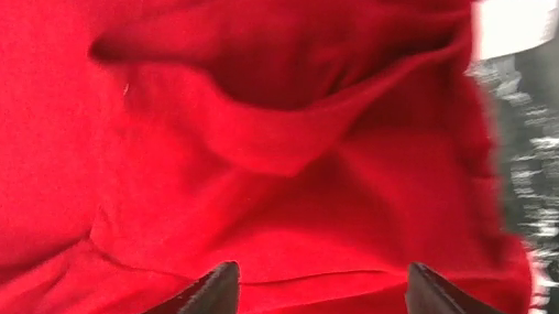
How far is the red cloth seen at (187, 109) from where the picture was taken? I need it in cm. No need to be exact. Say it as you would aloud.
Twenty centimetres
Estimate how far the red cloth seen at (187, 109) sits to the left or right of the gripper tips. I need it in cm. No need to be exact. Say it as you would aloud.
Left six centimetres
